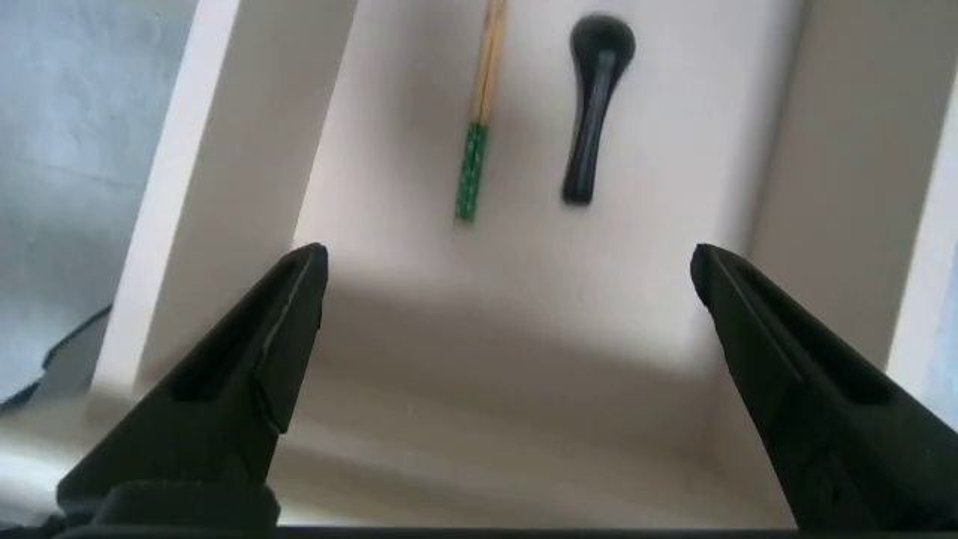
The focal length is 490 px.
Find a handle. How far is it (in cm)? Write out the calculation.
Pixel: (580, 174)
Edge pixels: (575, 204), (604, 51)
Apparent span = √((604 − 575)² + (204 − 51)²) = 156 px
True span ≈ 11.2 cm
Distance from the camera = focal length × true span / apparent span = 490 × 11.2 / 156 = 35.2 cm
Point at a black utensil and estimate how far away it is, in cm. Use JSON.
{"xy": [603, 39], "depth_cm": 35.3}
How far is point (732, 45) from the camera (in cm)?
36.3
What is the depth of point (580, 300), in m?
0.358
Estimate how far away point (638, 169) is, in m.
0.362
